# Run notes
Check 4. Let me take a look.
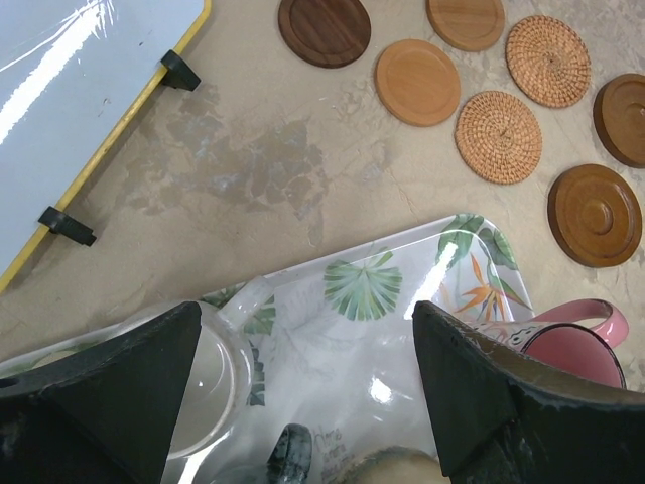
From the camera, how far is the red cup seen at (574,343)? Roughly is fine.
10 in
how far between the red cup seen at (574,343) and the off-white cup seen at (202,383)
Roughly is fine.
9 in
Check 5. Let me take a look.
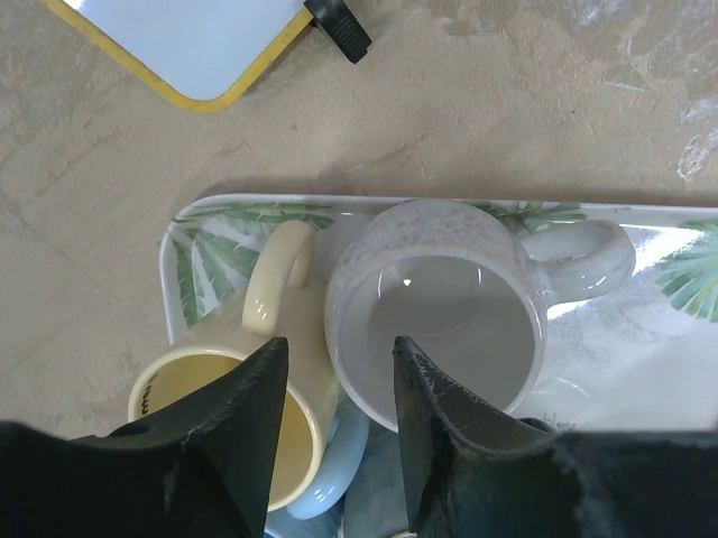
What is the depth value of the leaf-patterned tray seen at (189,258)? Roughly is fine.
10 in
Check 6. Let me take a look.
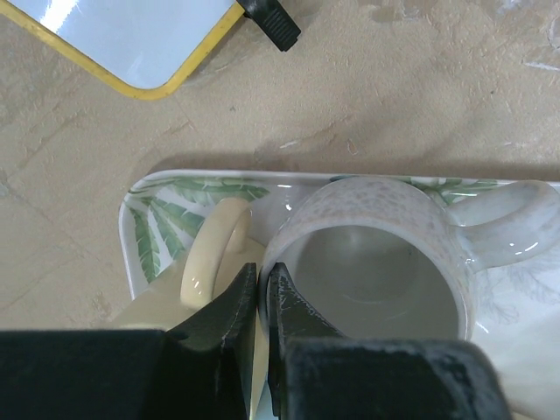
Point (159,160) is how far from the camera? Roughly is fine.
9 in
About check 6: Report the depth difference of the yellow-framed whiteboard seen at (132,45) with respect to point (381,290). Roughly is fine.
-1 in
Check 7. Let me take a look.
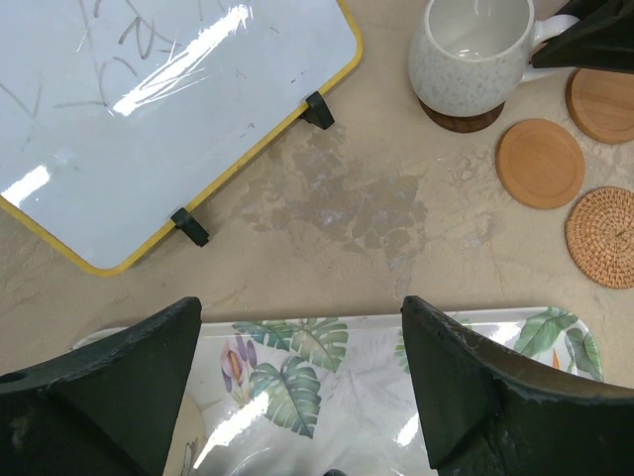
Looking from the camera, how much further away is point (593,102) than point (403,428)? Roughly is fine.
3 in
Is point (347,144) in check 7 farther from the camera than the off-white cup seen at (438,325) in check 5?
Yes
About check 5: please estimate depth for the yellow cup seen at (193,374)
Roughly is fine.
8 in
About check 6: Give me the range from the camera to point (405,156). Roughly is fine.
8 in
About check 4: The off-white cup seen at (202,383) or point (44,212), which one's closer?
The off-white cup seen at (202,383)
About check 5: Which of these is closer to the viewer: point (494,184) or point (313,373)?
Point (313,373)
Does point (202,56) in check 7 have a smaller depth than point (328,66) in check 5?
No
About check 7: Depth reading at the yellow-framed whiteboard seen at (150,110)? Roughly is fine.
11 in
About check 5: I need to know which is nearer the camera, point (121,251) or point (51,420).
Point (121,251)
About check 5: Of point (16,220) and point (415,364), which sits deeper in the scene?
Point (16,220)
